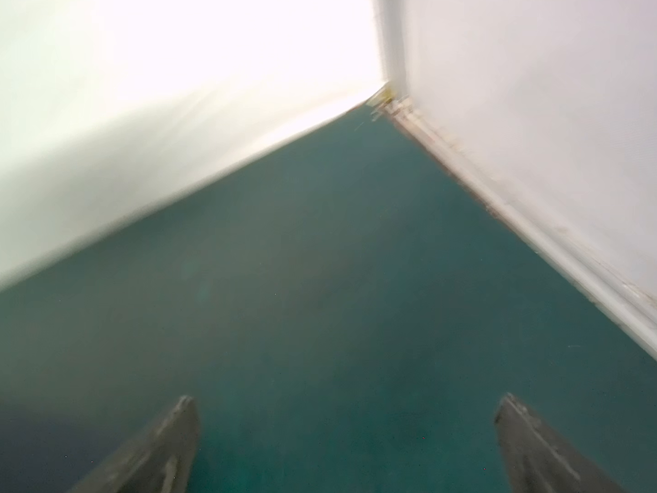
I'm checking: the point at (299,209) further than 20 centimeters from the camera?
Yes
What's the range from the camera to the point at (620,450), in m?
0.179 meters
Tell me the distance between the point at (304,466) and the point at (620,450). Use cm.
19.9 centimeters
